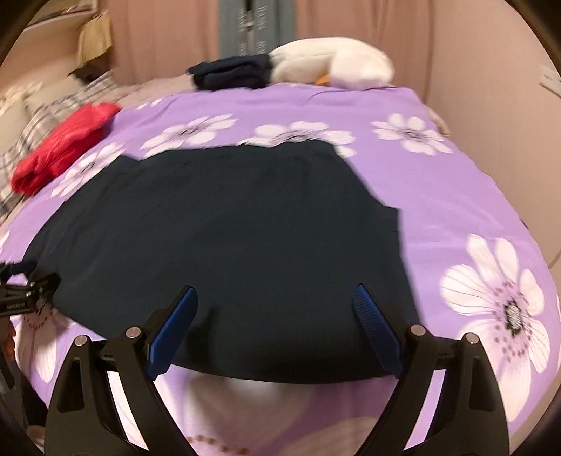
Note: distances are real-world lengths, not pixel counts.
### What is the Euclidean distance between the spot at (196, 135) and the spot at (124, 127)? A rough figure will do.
Straight line: 45 centimeters.

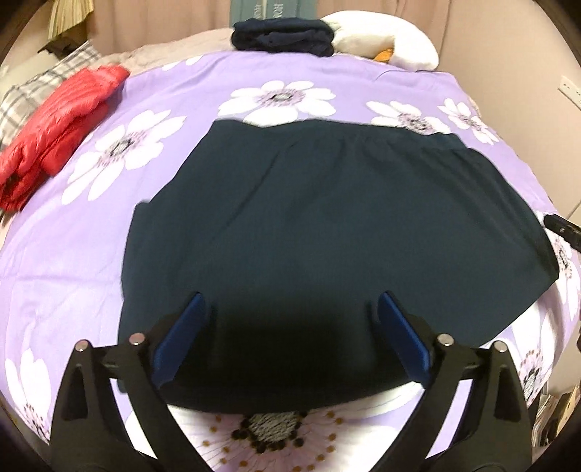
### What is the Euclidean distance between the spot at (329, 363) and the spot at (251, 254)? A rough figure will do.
Straight line: 9 centimeters.

